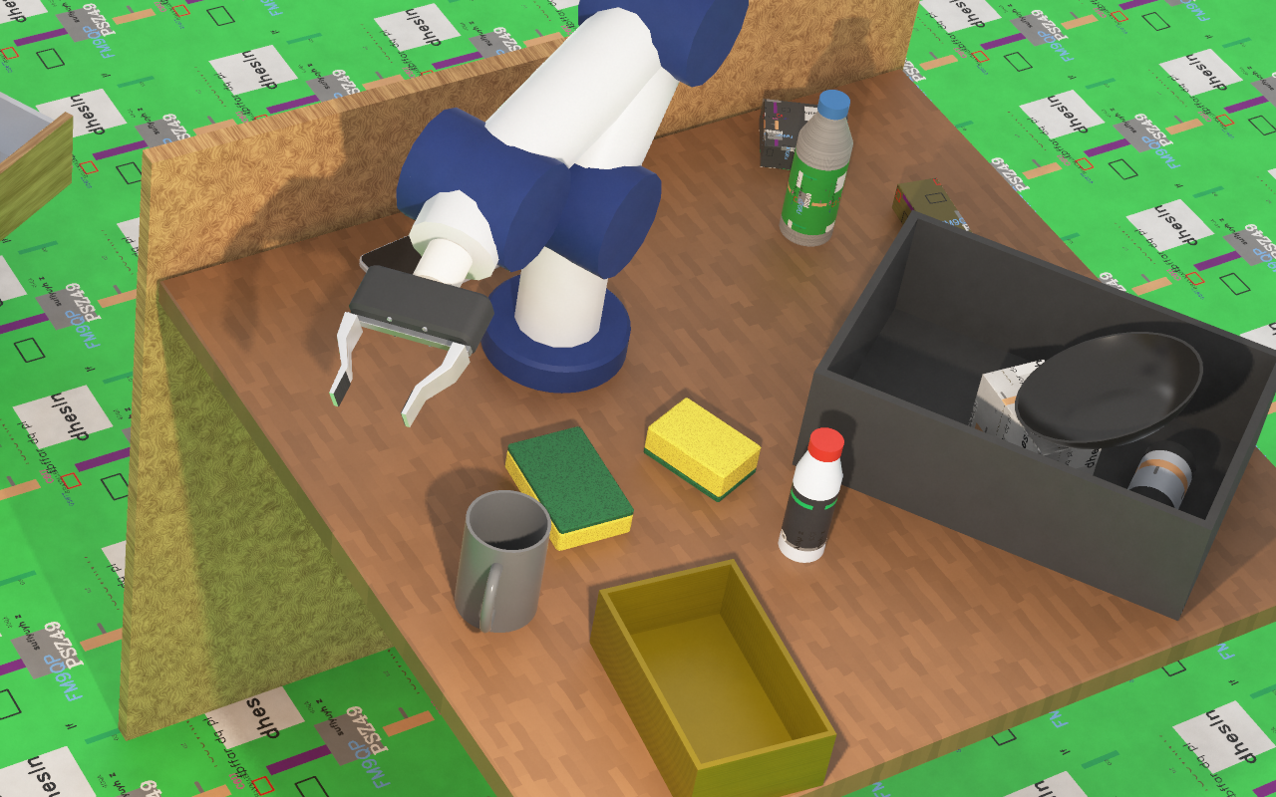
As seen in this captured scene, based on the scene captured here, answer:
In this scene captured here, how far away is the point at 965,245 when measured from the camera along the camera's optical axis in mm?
3190

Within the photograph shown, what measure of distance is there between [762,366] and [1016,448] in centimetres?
31.1

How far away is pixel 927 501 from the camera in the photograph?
3.062m

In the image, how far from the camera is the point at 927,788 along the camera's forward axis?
3743 mm

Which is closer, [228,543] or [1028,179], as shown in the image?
[228,543]

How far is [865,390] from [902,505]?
0.427ft

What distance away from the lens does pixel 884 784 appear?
147.21 inches

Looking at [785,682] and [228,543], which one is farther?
[228,543]

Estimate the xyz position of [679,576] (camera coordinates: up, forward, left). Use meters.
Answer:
(-0.153, 2.891, -0.036)

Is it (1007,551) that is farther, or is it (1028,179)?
(1028,179)

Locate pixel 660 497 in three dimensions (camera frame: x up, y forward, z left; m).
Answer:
(-0.090, 3.050, -0.020)

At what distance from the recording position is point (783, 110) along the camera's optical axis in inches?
134.96

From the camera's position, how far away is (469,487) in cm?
302.7

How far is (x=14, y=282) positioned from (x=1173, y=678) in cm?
148.4

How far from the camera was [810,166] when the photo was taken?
3259mm

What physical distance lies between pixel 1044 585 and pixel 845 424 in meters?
0.231

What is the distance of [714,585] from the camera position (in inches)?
115.00
